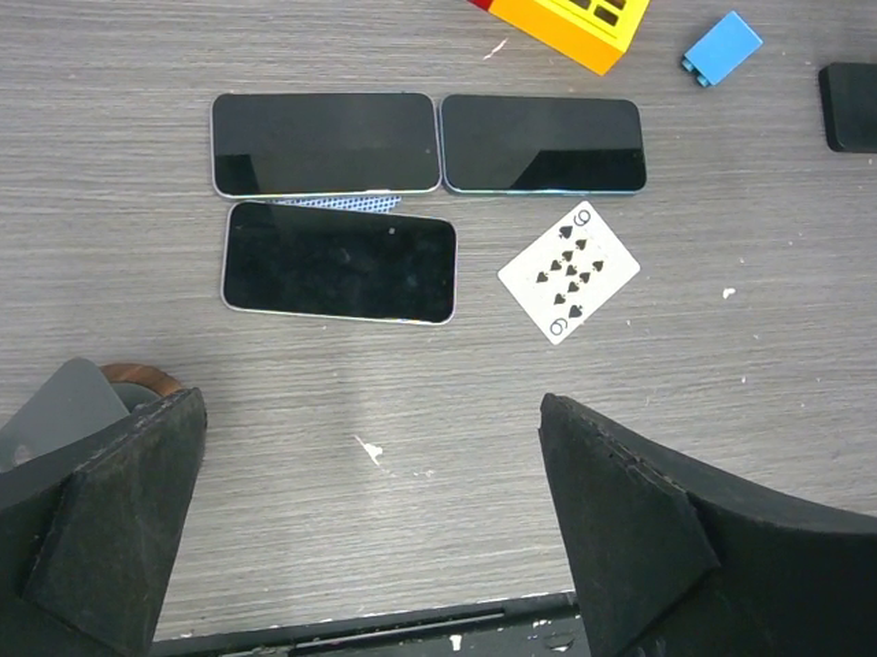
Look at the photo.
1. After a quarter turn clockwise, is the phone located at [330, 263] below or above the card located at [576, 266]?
Above.
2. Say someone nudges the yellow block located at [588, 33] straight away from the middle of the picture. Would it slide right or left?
Right.
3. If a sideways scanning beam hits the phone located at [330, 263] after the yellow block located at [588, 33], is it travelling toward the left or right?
Left.
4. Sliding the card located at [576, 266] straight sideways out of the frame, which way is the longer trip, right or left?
Left.
